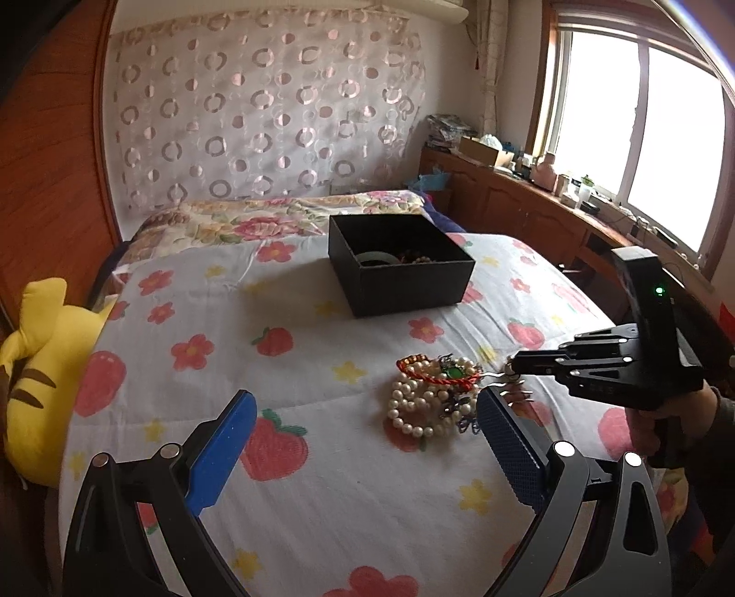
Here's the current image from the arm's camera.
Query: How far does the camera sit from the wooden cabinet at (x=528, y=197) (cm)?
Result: about 128.3 cm
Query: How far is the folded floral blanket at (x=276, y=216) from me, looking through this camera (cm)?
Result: about 112.8 cm
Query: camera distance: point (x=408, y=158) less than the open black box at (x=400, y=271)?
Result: no
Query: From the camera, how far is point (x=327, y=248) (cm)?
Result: about 37.8 cm
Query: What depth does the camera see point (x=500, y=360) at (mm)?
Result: about 250 mm
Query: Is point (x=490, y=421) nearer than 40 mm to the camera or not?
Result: no
